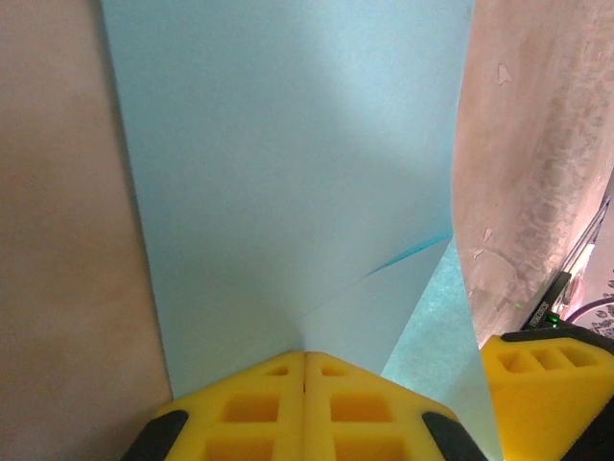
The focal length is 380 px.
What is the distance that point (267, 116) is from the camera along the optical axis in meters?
0.065

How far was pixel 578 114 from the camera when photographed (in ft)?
0.769

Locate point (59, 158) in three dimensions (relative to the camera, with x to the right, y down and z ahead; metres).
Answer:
(-0.029, -0.009, 0.045)

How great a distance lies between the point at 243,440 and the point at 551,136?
223 mm

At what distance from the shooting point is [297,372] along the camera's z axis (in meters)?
0.080

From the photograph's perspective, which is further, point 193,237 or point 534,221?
point 534,221

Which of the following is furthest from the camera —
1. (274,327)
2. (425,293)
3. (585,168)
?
(585,168)

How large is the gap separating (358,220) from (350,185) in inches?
0.41

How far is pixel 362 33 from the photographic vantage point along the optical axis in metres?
0.075

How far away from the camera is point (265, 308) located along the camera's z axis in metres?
0.080

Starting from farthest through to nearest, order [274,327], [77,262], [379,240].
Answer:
[379,240]
[274,327]
[77,262]

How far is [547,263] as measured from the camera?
326 mm

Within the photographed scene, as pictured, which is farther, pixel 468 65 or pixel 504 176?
pixel 504 176

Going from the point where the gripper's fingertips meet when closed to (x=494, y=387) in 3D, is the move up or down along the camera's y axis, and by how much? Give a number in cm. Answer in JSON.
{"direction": "down", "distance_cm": 1.8}

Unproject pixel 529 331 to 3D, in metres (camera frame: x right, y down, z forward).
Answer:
(0.093, 0.040, 0.151)

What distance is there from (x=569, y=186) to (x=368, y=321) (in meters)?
0.265

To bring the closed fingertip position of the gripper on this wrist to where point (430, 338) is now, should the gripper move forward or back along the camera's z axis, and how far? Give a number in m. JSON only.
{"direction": "forward", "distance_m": 0.040}

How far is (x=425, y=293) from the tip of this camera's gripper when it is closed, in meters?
0.062

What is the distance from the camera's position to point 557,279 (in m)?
0.400

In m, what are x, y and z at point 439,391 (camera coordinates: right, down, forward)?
(0.048, 0.054, 0.129)

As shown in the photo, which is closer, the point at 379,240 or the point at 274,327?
the point at 274,327

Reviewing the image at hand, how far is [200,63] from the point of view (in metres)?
0.053

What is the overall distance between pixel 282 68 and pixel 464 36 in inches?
2.70

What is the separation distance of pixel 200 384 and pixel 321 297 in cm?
3.5

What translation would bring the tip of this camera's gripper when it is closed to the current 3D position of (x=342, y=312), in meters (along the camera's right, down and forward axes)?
(0.011, -0.013, 0.009)

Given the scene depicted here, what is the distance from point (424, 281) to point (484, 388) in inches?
1.60

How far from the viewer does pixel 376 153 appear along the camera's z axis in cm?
9.1
